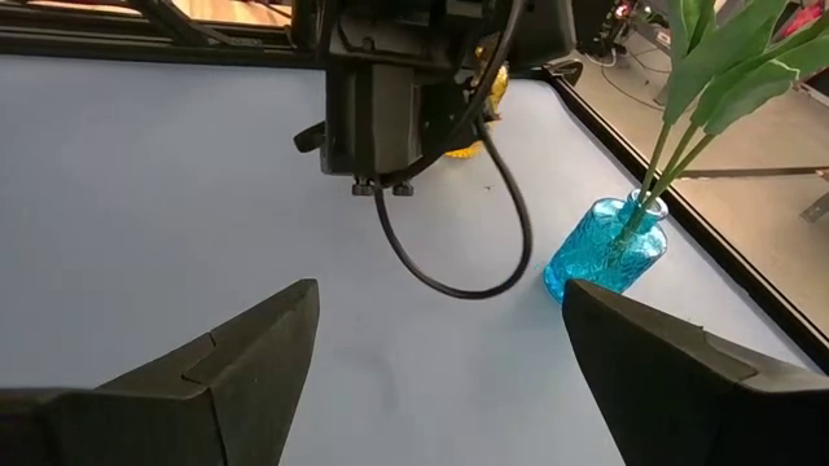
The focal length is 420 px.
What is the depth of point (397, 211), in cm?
39.0
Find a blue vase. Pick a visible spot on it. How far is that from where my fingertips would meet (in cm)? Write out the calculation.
Where the fingertips would meet: pixel (453, 301), depth ≈ 10.9 cm
Blue vase: pixel (608, 250), depth ≈ 31.7 cm
Forward = object depth - fingertip depth = 31.7 - 10.9 = 20.8 cm
Right of the fingertips ≈ 13.7 cm
Down from the fingertips ≈ -0.3 cm
Straight-line distance = √(forward² + right² + down²) = √(20.8² + 13.7² + (-0.3)²) = 24.9 cm
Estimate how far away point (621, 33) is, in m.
3.280
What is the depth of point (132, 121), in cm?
38.9
